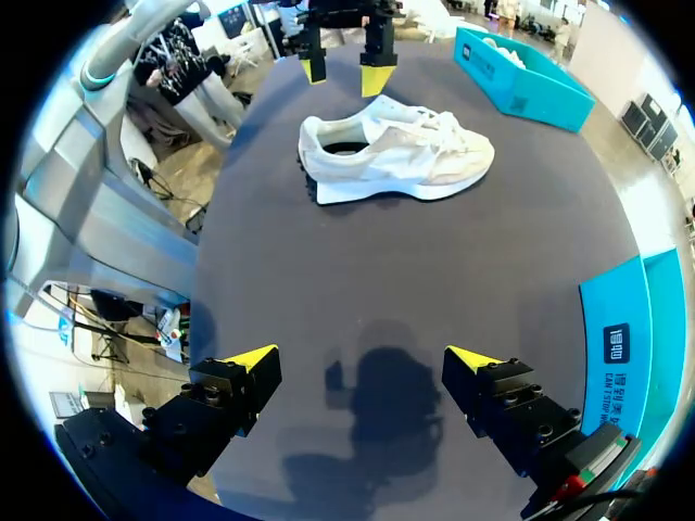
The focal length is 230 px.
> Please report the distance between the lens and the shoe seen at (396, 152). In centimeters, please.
24.2
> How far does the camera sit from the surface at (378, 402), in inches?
9.4
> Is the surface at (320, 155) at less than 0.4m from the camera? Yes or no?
Yes.
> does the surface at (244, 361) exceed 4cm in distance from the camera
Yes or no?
Yes.
